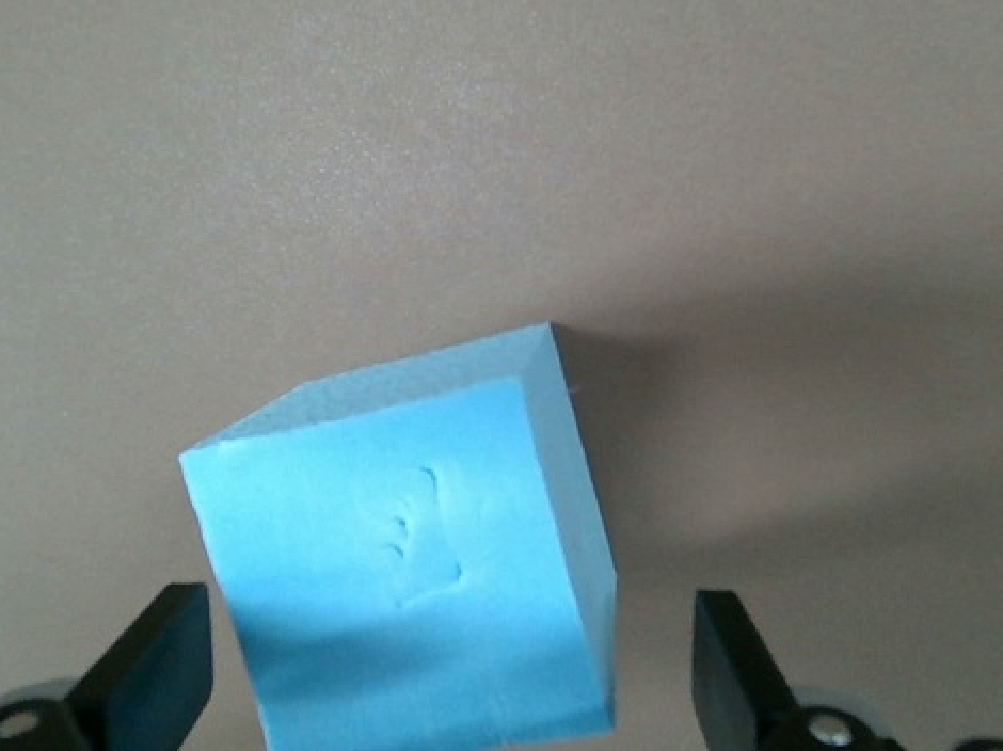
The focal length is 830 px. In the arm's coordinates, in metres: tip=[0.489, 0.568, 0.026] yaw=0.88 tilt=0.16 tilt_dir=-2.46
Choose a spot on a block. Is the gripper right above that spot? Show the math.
Block: at (412, 553)
Where the gripper would land: (458, 606)
Offset right in the picture ≈ 0.003 m
Offset up in the picture ≈ 0.027 m
Picture right, in the arm's axes = (cos(yaw), sin(yaw)) = (cos(0.88), sin(0.88)) = (0.637, 0.771)
Picture up, in the arm's axes = (-sin(yaw), cos(yaw)) = (-0.771, 0.637)
Move = offset right × picture right + offset up × picture up = 0.003 × (0.637, 0.771) + 0.027 × (-0.771, 0.637) = (-0.019, 0.020) m
Goal = tip + move = (0.489, 0.568) + (-0.019, 0.020) = (0.470, 0.588) m
Distance to move = √((-0.019)² + 0.020²) = 0.028 m
Lined up (within 0.02 m)? 0.028 ≥ 0.02, so no
